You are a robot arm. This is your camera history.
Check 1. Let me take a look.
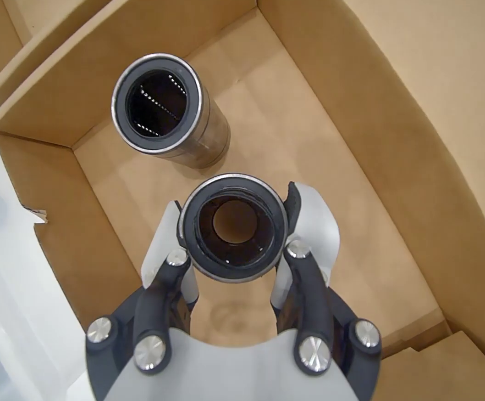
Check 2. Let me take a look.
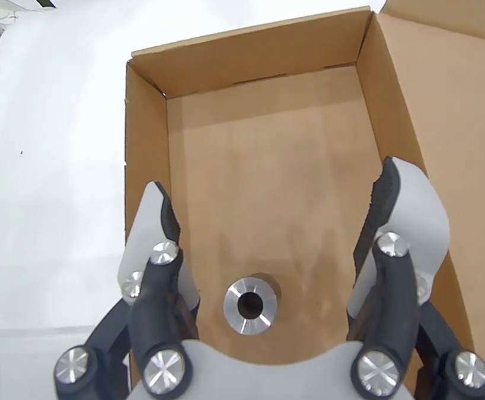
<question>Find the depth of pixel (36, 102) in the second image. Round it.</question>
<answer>0.35 m</answer>
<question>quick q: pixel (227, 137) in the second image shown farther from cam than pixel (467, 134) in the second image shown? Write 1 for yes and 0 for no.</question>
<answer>1</answer>
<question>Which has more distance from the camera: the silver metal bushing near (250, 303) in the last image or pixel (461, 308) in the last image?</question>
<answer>the silver metal bushing near (250, 303) in the last image</answer>
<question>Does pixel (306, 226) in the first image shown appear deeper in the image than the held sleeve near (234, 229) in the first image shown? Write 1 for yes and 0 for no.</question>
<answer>0</answer>
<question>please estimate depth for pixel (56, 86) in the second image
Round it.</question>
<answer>0.35 m</answer>
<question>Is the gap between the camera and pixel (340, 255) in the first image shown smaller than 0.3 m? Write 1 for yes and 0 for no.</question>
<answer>1</answer>
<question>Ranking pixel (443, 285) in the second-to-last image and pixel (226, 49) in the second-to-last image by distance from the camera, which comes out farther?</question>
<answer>pixel (226, 49) in the second-to-last image</answer>
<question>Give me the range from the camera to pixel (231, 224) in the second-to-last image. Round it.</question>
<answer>0.17 m</answer>
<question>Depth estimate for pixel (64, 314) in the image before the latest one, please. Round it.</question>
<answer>0.21 m</answer>
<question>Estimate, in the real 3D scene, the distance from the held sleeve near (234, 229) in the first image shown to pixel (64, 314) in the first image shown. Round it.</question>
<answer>0.20 m</answer>
